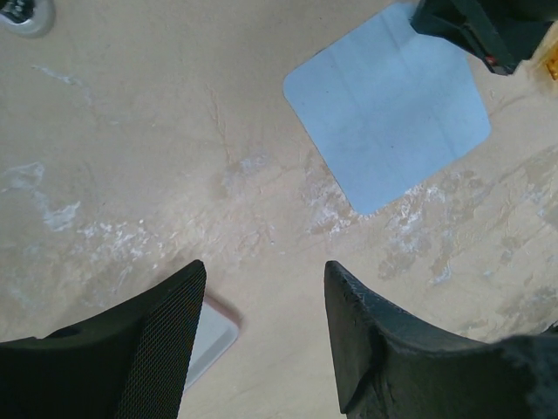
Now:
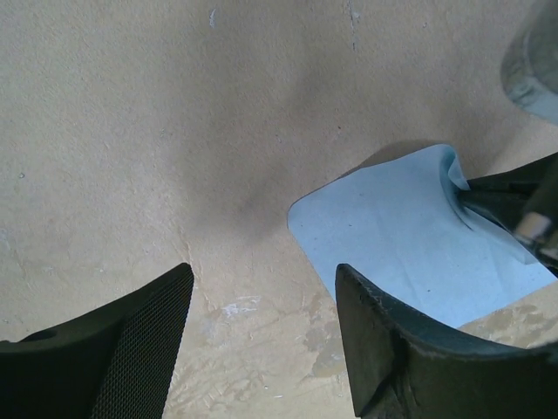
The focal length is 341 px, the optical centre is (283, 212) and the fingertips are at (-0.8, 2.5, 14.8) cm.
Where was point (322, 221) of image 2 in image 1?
[308, 89]
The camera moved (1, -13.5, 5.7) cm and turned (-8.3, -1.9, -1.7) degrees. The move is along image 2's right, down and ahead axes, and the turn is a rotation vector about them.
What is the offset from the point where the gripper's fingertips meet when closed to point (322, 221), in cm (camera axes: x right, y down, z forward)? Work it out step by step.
In image 1: (308, 89)
Lens distortion: small
Without the rotation = (308, 89) rotated by (8.3, 1.9, 1.7) degrees = (326, 30)
Shift in y = 30 - 221 = -191 px
Pixels from centre = 30 - 212 = -182 px
Depth = (focal length * move down - pixels from centre * move ahead) / shift = (341 * (-13.5) - (-182) * 5.7) / (-191) = (-4603.5 - (-1037.4)) / (-191) = -3566.1 / (-191) = 18.7 cm
Right of the camera = (x - centre x) * depth / focal length = (322 - 283) * 18.7 / 341 = 2.1 cm
Down from the camera = (y - centre y) * depth / focal length = (221 - 212) * 18.7 / 341 = 0.5 cm
Offset = (right, down, depth) - fingertips = (2.1, 0.5, 18.7) - (-0.8, 2.5, 14.8) = (2.9, -2.0, 3.9) cm
Between the fingers? no
